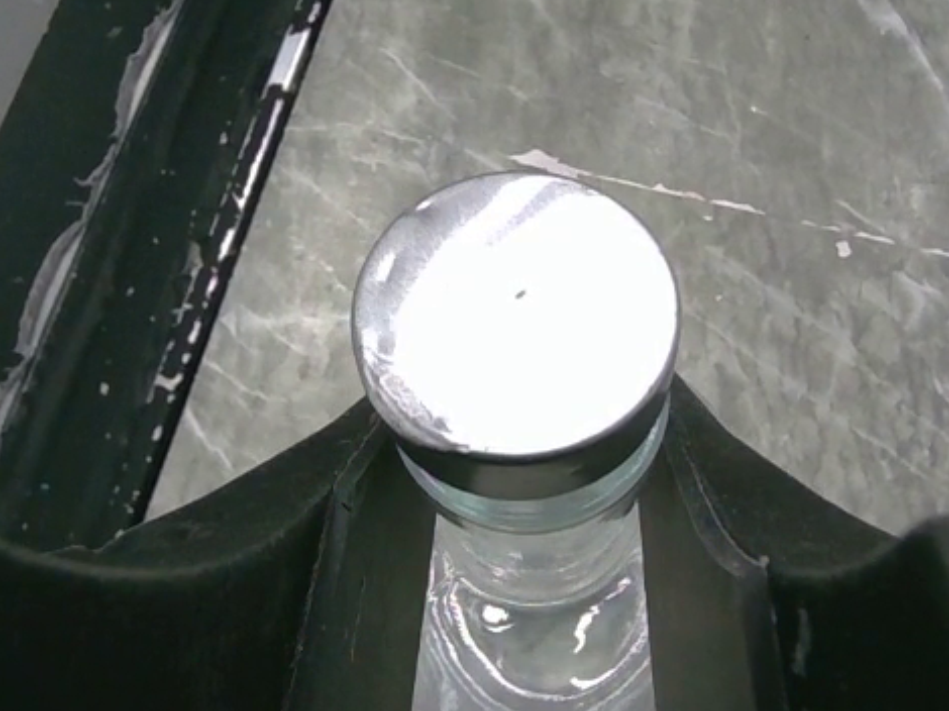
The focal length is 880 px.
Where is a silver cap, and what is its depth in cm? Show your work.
Position in the image: (515, 299)
Edge pixels: (354, 336), (677, 336)
Span in the image = 677 - 354 = 323 px
Physical span ~ 3.2 cm
Depth = focal length * physical span / span in the image = 880 * 3.2 / 323 = 8.7 cm
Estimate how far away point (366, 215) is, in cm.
38.4
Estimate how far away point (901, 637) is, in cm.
3.6
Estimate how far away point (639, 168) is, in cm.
39.4
